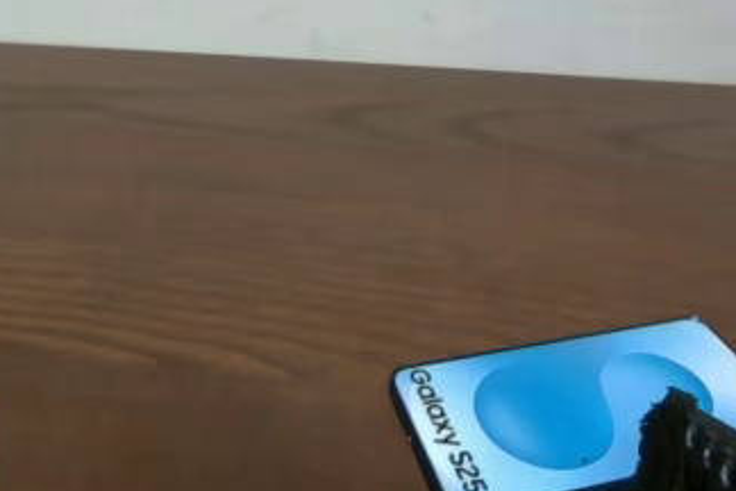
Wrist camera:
**Give the horizontal offset in the image from the fingertips to the phone at 521,417. Reply in plain English.**
The lateral move that lines the hand up with the phone at 521,417 is 86 millimeters to the right.

**Tell me whether the jaws would still fall short of the phone at 521,417 once pushed 71 millimeters along their axis.**
Yes

